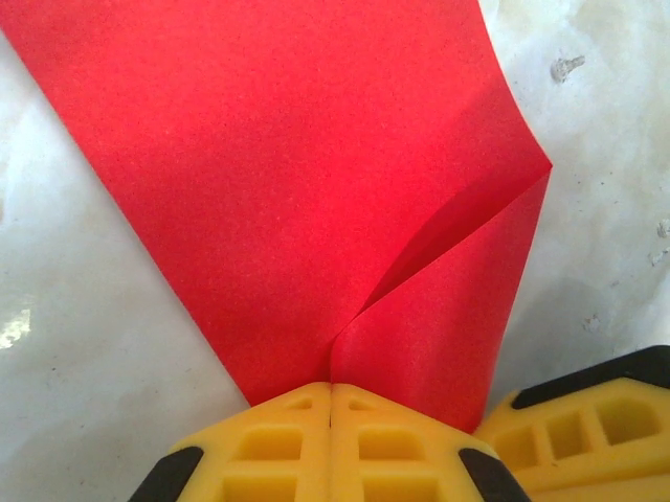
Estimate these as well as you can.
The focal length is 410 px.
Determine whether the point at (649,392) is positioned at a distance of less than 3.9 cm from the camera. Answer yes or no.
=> No.
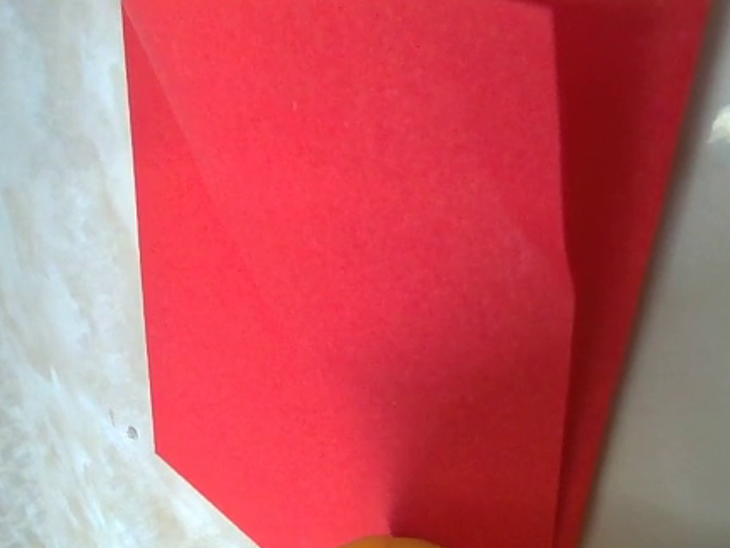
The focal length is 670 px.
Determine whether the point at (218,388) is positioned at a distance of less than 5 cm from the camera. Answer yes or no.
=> No.
